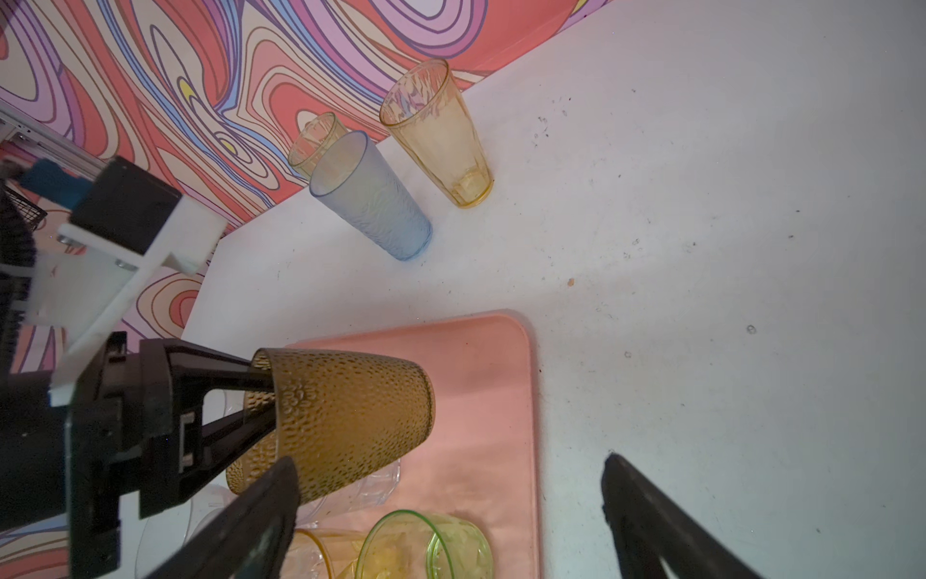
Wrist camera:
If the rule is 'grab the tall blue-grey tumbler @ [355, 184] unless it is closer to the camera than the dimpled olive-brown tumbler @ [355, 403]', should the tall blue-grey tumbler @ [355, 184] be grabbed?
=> yes
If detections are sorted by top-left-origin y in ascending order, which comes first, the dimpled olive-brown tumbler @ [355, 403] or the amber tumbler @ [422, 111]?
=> the amber tumbler
